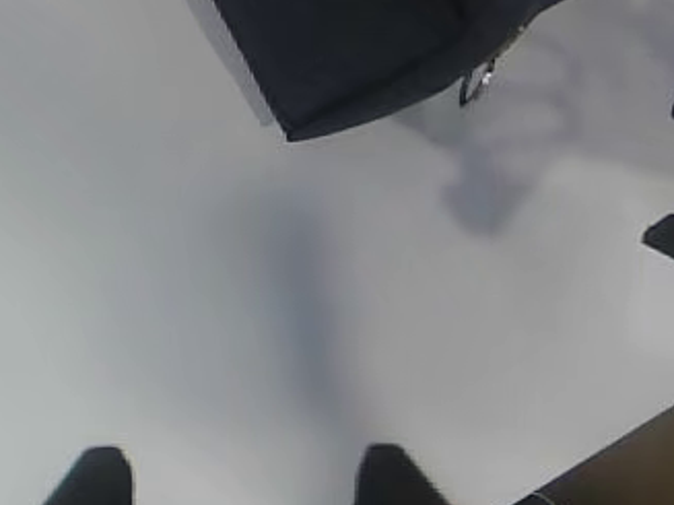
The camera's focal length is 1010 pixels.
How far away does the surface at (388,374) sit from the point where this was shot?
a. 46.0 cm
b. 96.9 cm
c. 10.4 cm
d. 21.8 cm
a
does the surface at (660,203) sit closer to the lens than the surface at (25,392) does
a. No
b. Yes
a
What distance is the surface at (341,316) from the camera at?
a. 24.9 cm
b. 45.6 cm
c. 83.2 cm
b
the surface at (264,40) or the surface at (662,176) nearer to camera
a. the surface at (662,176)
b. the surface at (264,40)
b
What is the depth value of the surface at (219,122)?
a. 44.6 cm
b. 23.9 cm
a
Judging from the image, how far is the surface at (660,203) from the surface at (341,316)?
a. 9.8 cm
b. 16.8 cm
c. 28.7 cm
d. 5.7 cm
b
